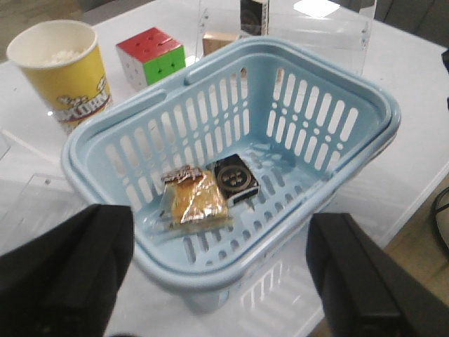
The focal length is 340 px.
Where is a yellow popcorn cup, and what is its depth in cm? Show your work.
Pixel: (57, 53)
Edge pixels: (37, 90), (97, 44)
Size in the image = √((97 − 37)² + (90 − 44)²) = 76 px
True size ≈ 10.7 cm
Distance from the camera = focal length × true size / size in the image = 340 × 10.7 / 76 = 47.9 cm
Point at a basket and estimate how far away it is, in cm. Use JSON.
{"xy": [306, 123], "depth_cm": 49.3}
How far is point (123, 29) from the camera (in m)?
0.839
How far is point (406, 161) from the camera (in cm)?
55.6
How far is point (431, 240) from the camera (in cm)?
131.3
